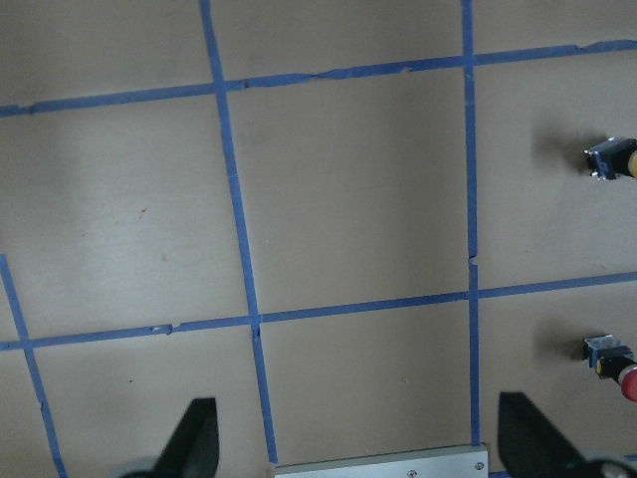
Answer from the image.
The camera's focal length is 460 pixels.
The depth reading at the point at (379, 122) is 0.448 meters.
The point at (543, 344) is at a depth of 0.520 meters.
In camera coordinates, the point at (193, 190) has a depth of 0.457 meters.
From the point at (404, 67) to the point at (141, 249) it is 0.314 meters.
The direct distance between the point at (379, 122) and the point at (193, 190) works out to 0.194 meters.
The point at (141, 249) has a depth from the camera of 0.470 meters.
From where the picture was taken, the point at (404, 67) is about 0.435 meters away.
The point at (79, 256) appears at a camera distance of 0.470 meters.
